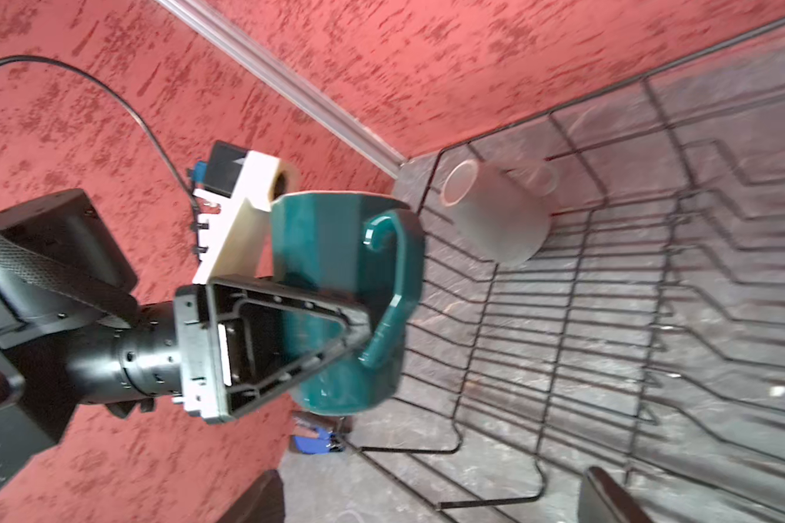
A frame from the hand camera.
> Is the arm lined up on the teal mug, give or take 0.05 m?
Yes.
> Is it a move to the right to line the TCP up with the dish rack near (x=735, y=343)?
Yes.
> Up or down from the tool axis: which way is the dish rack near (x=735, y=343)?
Down.
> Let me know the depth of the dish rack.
Around 0.283 m.
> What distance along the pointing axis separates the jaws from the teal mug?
Around 0.128 m.
